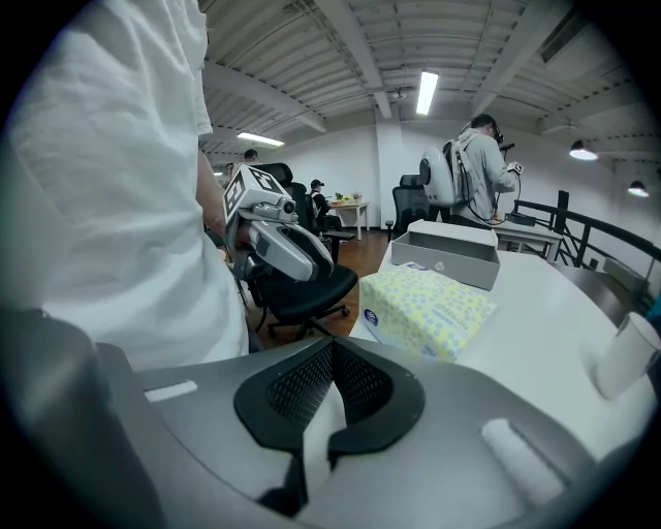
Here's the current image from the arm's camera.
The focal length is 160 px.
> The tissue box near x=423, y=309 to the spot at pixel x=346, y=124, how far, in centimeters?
Somewhere around 402 cm.
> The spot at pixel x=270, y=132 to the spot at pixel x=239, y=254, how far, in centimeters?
Somewhere around 446 cm.
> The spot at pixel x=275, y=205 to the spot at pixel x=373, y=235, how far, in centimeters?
Somewhere around 309 cm.
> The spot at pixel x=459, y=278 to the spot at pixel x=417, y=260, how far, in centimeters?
Somewhere around 10 cm.
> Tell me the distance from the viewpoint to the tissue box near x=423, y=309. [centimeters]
12 cm from the camera.
